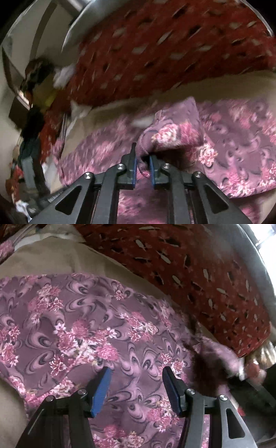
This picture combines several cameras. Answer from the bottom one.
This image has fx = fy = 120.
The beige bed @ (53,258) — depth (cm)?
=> The distance from the camera to the beige bed @ (53,258) is 14.9cm.
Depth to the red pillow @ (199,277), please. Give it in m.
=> The red pillow @ (199,277) appears at a camera distance of 0.283m.
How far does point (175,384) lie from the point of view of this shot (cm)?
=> The depth of point (175,384) is 8.5cm.
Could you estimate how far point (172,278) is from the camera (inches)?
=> From the viewpoint of this photo, point (172,278) is 12.3in away.
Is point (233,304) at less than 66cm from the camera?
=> Yep.
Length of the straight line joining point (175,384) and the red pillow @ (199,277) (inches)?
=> The vector from point (175,384) to the red pillow @ (199,277) has a length of 12.9in.
